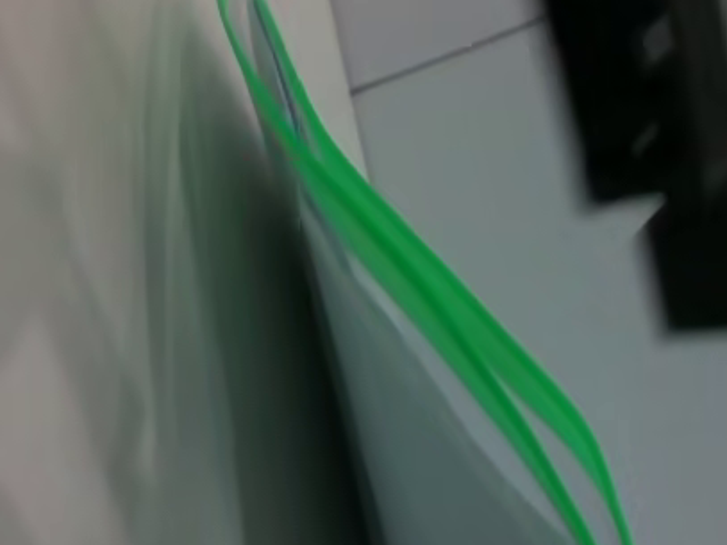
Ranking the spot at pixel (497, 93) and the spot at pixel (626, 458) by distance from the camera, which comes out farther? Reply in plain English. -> When the spot at pixel (497, 93) and the spot at pixel (626, 458) are compared by camera distance, the farther is the spot at pixel (497, 93).
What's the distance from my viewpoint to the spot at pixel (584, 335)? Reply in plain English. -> The spot at pixel (584, 335) sits 44.7 centimeters from the camera.
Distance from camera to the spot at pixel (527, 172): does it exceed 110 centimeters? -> Nope.
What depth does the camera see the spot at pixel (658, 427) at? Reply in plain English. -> From the lens, the spot at pixel (658, 427) is about 42.4 centimeters away.
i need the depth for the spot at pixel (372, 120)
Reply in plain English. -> Along the camera's viewing axis, the spot at pixel (372, 120) is 50.8 centimeters out.
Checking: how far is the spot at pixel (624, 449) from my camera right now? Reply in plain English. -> In this image, the depth of the spot at pixel (624, 449) is roughly 42.7 centimeters.
